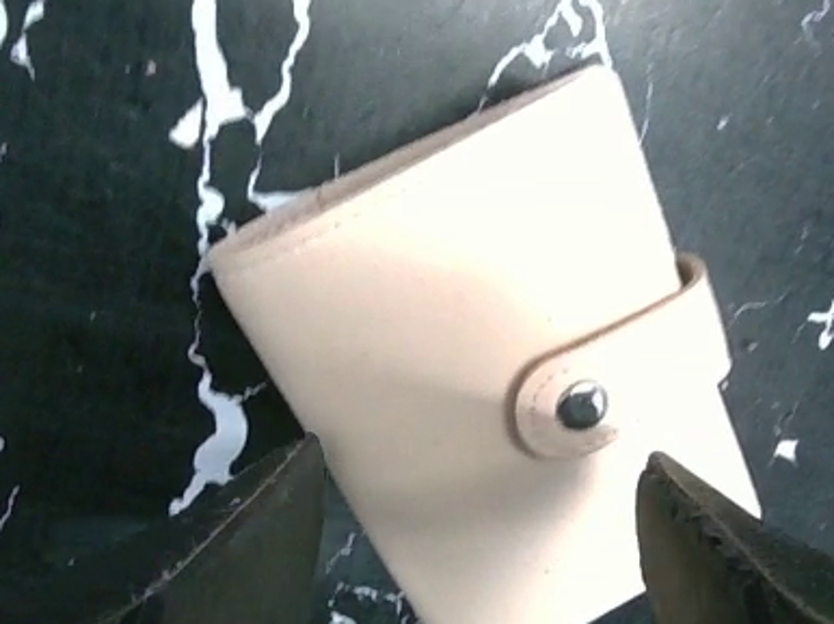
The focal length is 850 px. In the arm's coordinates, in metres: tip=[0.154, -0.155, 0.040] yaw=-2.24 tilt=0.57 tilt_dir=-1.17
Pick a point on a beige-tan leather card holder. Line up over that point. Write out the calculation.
Beige-tan leather card holder: at (489, 331)
Going straight down, the gripper lands at: (466, 456)
Error right in the picture: about 0.004 m
Error up in the picture: about 0.024 m
Picture right, in the arm's axes = (cos(yaw), sin(yaw)) = (cos(-2.24), sin(-2.24)) = (-0.620, -0.784)
Picture up, in the arm's axes = (-sin(yaw), cos(yaw)) = (0.784, -0.620)
Move = error right * picture right + error up * picture up = 0.004 * (-0.620, -0.784) + 0.024 * (0.784, -0.620) = (0.016, -0.018) m
Target = tip + move = (0.154, -0.155) + (0.016, -0.018) = (0.170, -0.173) m
Length of the move = sqrt(0.016^2 + (-0.018)^2) = 0.024 m
Lined up already (within 0.02 m)? 0.024 >= 0.02, so no
